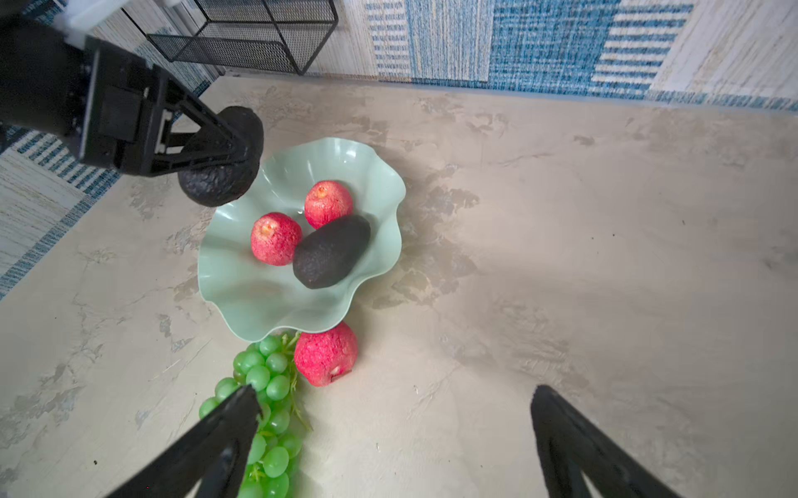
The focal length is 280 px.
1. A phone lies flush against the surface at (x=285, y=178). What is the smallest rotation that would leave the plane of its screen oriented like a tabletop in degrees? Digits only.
52
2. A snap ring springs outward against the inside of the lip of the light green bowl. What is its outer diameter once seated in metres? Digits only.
0.211
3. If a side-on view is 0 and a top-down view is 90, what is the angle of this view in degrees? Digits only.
58
